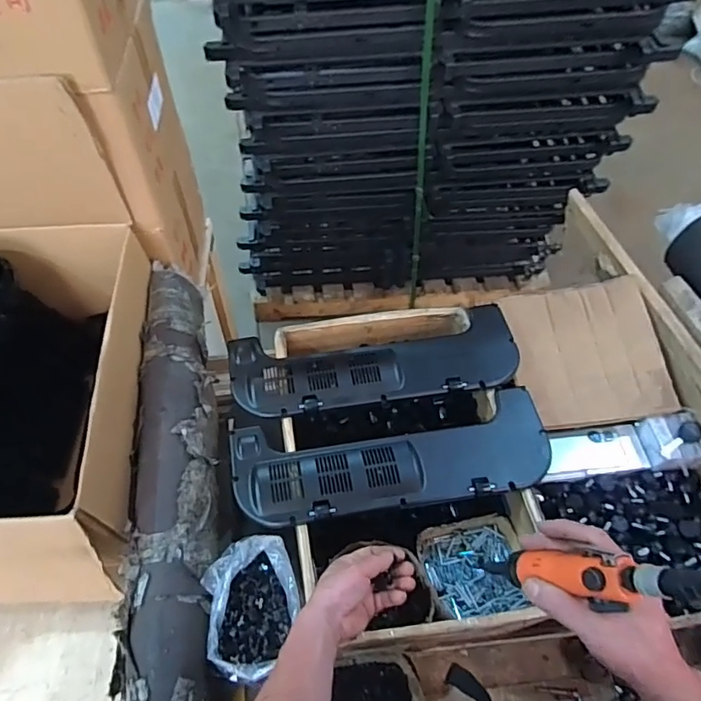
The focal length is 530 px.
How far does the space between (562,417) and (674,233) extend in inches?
20.87

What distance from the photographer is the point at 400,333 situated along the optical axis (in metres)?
0.996

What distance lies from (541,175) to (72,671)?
188.6cm

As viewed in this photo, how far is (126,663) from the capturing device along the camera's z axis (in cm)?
64.8

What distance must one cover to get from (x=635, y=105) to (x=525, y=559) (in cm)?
138.2

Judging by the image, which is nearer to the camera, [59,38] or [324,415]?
[59,38]

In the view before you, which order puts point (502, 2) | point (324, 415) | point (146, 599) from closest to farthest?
point (146, 599)
point (324, 415)
point (502, 2)

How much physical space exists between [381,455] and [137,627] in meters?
0.413

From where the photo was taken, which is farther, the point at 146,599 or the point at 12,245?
the point at 12,245

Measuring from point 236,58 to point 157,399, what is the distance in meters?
0.901

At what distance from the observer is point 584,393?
0.956m

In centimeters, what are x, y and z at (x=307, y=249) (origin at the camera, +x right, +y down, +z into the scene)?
(-16.8, -36.8, 201.4)

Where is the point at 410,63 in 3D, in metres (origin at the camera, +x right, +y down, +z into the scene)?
(0.132, -0.649, 1.298)

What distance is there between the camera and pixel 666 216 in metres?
1.195

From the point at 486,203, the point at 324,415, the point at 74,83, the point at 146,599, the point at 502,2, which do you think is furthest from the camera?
the point at 486,203

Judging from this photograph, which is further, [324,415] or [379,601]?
[324,415]

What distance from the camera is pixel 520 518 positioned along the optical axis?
80.9cm

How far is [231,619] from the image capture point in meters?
0.700

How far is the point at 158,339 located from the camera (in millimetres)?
916

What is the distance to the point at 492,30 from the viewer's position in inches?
53.04

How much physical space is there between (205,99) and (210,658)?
2057 mm

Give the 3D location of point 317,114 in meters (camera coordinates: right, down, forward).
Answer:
(-0.091, -0.597, 1.418)

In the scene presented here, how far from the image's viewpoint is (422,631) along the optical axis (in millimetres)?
659
